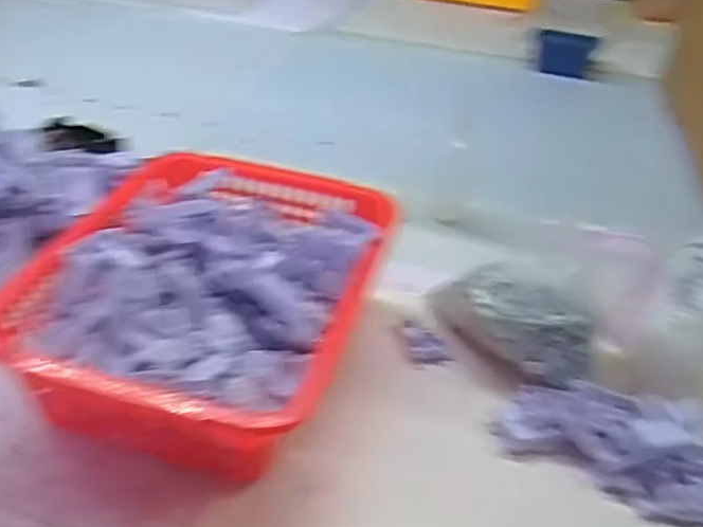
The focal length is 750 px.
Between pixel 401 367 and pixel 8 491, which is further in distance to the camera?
pixel 401 367

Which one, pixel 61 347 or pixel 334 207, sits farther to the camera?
pixel 334 207

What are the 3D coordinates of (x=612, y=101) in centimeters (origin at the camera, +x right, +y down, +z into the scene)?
(36.9, -23.4, 111.1)

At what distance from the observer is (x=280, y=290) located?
20.97 inches

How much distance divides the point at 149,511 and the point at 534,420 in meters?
0.270

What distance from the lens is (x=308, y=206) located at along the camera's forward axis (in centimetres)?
65.4

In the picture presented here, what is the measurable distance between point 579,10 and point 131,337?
50.19 inches

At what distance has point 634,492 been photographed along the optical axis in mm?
507

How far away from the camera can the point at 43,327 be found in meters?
0.484

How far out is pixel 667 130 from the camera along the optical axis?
3.500ft

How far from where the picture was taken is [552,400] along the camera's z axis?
1.791 ft

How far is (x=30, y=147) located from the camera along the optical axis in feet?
2.366

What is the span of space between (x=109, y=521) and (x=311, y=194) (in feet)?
1.056

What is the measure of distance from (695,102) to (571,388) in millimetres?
633

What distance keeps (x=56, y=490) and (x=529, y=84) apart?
0.953 metres

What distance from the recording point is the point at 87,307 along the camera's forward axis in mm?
487

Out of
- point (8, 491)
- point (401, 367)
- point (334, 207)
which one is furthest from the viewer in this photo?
point (334, 207)

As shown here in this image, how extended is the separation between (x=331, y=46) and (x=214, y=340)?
0.827 m

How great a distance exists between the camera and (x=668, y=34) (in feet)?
4.320

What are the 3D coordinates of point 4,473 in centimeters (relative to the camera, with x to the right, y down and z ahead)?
(-22.3, 13.4, 45.9)

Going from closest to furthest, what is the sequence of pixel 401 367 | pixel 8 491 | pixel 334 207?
pixel 8 491 < pixel 401 367 < pixel 334 207

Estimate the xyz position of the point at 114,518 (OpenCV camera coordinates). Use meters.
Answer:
(-0.146, 0.155, 0.444)
